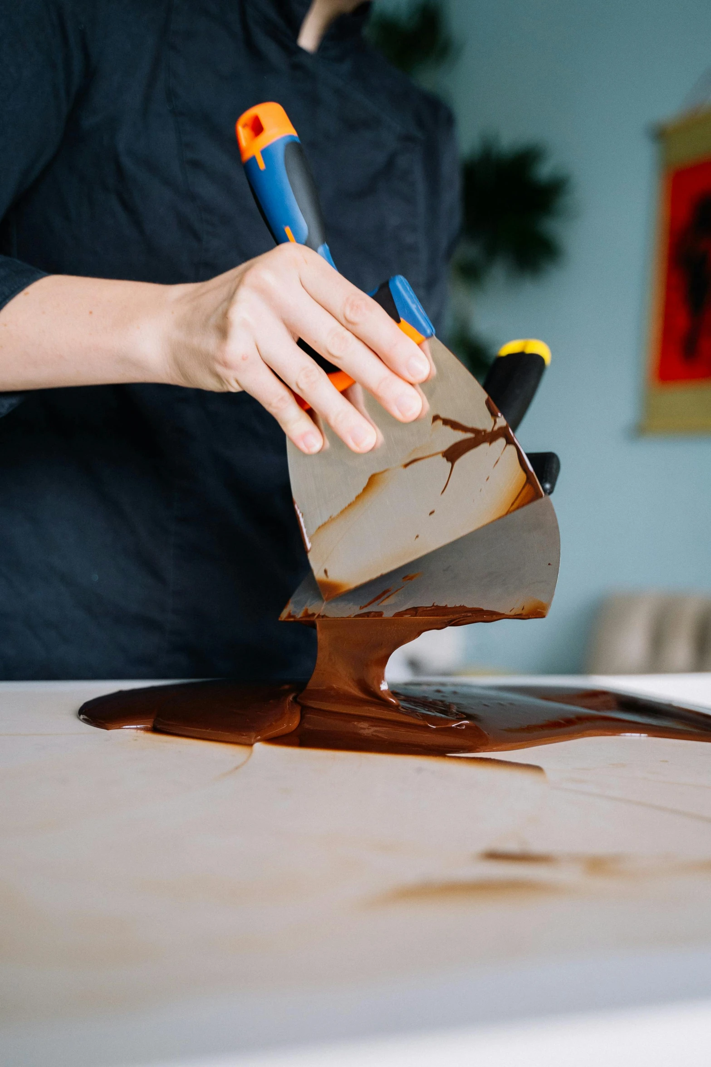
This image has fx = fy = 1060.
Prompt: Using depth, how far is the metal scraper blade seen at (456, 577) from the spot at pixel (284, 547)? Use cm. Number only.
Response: 20.5

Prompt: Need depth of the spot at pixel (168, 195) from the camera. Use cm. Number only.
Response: 66.5

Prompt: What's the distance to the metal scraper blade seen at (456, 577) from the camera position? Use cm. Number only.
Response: 54.0

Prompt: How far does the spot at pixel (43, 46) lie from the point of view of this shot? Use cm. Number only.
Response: 58.9

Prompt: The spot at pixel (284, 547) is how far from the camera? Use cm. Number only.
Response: 71.8

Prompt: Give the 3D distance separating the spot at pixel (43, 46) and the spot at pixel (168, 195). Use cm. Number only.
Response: 11.1

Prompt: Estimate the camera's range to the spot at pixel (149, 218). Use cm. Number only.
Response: 66.3

